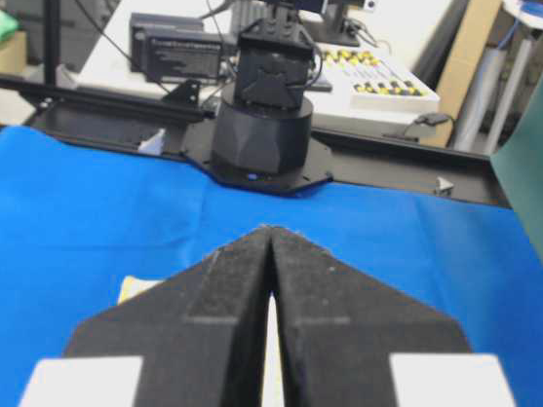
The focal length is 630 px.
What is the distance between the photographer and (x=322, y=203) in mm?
774

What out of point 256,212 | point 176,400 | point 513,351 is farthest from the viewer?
point 256,212

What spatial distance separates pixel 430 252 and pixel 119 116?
47.7cm

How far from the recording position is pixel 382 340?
0.260 feet

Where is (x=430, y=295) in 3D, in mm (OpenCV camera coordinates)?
(163, 94, 646)

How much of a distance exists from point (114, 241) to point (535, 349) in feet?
1.385

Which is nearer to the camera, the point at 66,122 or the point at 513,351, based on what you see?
the point at 513,351

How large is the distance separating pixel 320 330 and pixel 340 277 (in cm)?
2.7

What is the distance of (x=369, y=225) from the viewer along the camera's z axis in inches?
29.50

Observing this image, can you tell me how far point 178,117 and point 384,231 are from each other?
36.3cm

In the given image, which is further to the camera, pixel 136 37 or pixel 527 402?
pixel 136 37

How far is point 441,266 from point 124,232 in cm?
34.3

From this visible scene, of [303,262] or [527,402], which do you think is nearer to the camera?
[303,262]

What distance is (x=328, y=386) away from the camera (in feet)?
0.236

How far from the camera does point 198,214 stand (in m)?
0.702

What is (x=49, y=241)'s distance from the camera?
61.5 cm

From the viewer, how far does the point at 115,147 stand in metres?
0.806

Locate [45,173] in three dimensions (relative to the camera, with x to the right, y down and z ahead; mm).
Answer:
(-257, -34, 724)

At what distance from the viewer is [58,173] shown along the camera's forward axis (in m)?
0.728

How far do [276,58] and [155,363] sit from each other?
0.640 meters

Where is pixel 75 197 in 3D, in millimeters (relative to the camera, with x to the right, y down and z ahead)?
(-213, -7, 692)

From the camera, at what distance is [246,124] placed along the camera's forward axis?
2.425 feet

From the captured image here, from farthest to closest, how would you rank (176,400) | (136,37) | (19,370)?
(136,37), (19,370), (176,400)
